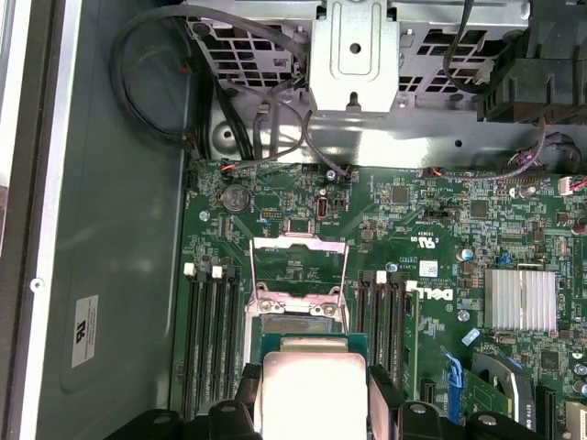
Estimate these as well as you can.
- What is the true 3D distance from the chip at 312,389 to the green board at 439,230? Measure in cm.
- about 17.1 cm
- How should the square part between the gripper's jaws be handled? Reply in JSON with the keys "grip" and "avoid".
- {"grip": "hold it gently by its outer edges and keep it level", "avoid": "touching the contacts underneath or pressing it down at an angle"}
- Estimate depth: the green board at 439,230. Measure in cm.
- about 26.8 cm
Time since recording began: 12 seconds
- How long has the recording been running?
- 12 seconds
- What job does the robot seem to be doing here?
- Installing or removing a processor
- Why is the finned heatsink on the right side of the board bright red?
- The finned heatsink on the right is silver, not red.
